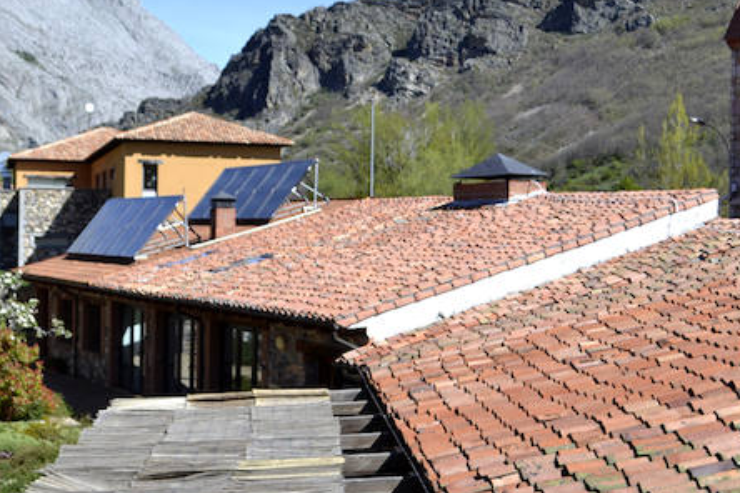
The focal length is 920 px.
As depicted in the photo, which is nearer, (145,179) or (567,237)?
(567,237)

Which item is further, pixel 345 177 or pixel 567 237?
pixel 345 177

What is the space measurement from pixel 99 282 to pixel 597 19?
5016cm

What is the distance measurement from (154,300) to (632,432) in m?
10.9

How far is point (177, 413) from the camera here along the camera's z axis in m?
7.74

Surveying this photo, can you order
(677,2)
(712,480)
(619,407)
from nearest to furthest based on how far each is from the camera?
(712,480)
(619,407)
(677,2)

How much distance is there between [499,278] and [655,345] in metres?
3.13

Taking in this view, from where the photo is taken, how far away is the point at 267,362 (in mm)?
12637

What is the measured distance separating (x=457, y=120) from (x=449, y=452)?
2908 cm

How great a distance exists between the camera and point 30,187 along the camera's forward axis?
28.8 metres

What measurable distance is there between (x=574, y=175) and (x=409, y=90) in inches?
1003

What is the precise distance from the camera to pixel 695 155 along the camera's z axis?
29279 millimetres

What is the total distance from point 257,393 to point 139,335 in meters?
10.2

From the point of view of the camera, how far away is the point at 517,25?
6365 centimetres

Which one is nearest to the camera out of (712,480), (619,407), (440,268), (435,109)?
(712,480)

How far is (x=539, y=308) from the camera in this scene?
9924mm

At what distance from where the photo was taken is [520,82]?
55.3 metres

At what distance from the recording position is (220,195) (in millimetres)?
20532

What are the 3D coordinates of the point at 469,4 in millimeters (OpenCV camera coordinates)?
(7111, -17516, 66164)

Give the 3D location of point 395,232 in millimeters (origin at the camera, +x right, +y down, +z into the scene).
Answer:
(410, -236, 14924)

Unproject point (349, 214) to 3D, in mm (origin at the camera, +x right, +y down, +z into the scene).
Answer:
(-418, -641, 17884)

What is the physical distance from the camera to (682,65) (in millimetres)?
46616
